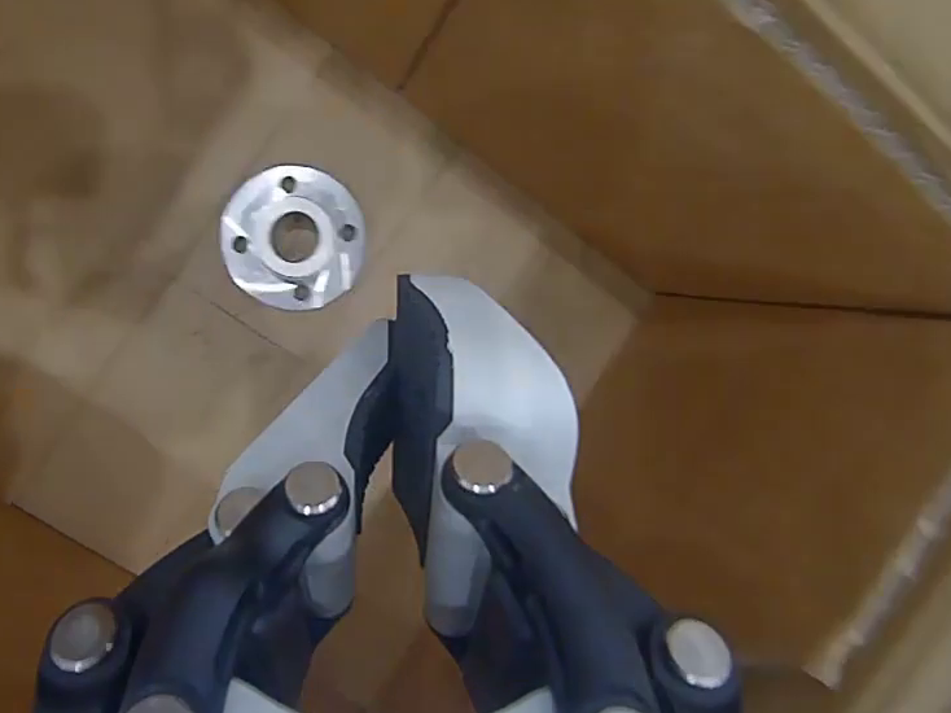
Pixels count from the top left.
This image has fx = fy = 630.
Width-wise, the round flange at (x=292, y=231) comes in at 2.2 in.
